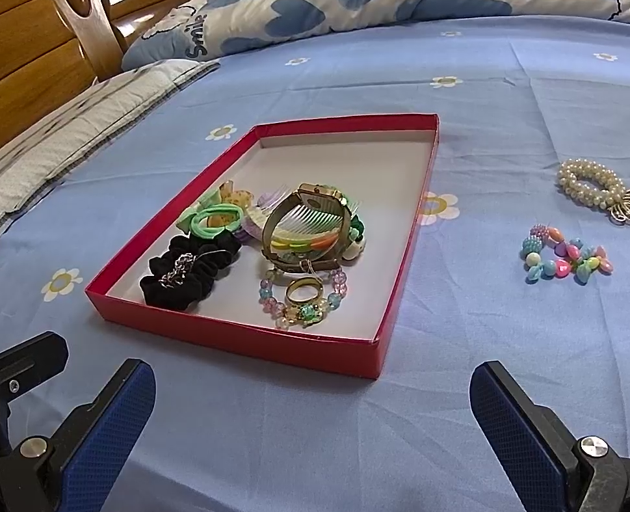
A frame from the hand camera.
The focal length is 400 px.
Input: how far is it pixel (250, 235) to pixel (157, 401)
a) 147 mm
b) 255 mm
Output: a) 147 mm
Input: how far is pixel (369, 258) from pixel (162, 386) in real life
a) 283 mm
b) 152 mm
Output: b) 152 mm
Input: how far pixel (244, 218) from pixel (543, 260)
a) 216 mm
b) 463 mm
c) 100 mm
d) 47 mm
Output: a) 216 mm
